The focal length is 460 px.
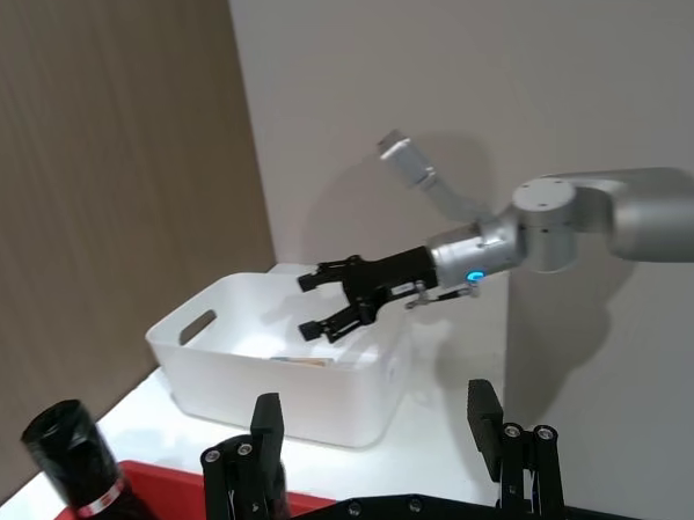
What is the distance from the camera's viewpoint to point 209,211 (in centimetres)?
78.5

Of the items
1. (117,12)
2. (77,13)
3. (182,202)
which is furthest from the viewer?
(182,202)

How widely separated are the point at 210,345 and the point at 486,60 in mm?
606

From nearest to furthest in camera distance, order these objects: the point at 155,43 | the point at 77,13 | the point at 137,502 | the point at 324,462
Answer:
the point at 137,502
the point at 324,462
the point at 77,13
the point at 155,43

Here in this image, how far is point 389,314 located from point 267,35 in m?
0.54

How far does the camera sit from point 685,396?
34.34 inches

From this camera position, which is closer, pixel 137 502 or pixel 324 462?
pixel 137 502

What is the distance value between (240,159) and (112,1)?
328 millimetres

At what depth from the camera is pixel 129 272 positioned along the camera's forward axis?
63.3 cm

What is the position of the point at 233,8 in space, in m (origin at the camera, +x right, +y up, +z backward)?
(-0.201, 0.444, -0.797)

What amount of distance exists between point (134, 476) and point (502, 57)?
2.394 ft

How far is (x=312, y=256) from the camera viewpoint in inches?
37.95

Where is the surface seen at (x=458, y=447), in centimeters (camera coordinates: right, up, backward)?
(12.0, -20.3, -49.3)

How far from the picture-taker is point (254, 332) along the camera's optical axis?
0.71 meters

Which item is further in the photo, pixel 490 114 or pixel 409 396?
pixel 490 114

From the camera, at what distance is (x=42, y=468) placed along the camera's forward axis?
0.34 metres

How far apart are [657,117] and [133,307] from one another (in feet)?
2.69

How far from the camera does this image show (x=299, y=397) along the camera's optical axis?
487 mm

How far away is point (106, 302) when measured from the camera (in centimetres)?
59.9

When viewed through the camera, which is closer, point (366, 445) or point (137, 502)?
point (137, 502)

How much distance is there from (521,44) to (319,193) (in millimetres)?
436

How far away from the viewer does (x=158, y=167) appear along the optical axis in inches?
26.40

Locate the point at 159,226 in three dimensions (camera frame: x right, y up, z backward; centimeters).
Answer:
(-27.8, 5.0, -68.0)
